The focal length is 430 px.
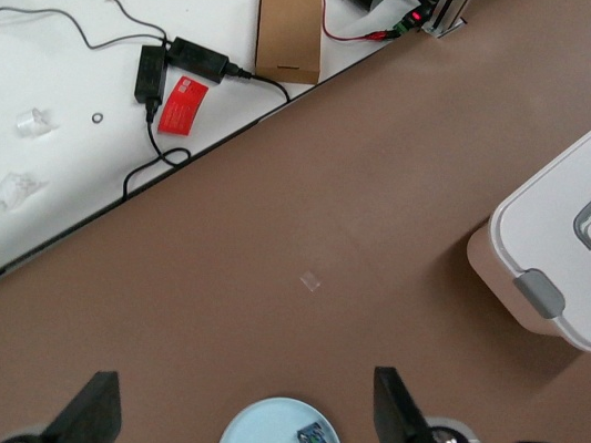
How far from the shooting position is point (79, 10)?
0.787 metres

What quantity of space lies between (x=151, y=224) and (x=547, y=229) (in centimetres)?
58.9

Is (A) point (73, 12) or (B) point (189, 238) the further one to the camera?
(A) point (73, 12)

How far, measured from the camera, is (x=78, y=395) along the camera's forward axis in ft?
0.415

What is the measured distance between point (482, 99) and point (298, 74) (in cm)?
35.1

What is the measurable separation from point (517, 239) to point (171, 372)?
0.532 m

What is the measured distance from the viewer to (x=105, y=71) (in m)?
0.759

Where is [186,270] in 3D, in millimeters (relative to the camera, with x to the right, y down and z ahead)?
(-176, 80, 689)

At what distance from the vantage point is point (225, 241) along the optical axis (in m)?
0.706

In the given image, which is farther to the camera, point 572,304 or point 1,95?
point 1,95

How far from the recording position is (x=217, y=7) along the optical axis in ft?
2.675

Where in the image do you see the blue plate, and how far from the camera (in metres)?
(279, 441), 0.637 metres

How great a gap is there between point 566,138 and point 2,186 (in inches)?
39.27

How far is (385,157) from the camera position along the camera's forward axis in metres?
0.767

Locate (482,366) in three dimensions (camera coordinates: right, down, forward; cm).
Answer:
(29.5, 22.8, 69.1)

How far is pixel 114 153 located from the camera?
2.366 feet

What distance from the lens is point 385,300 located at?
704mm
